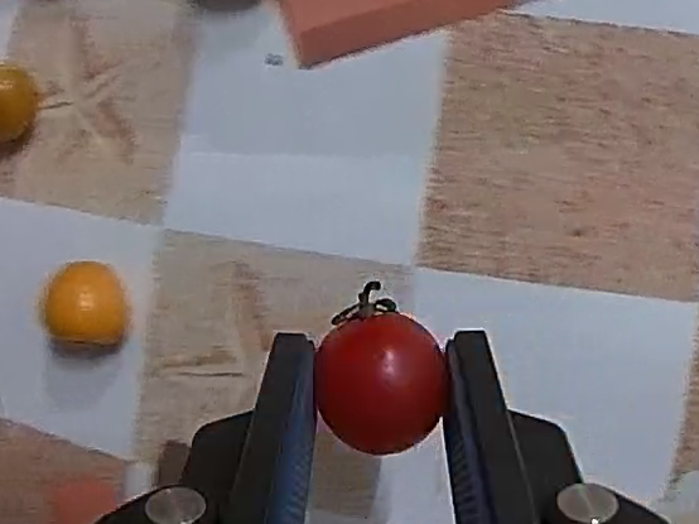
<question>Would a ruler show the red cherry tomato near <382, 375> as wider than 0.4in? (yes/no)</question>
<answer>Yes.</answer>
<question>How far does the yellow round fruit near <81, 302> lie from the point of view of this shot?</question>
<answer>About 6.9in.</answer>
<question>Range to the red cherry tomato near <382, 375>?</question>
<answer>About 4.2in.</answer>
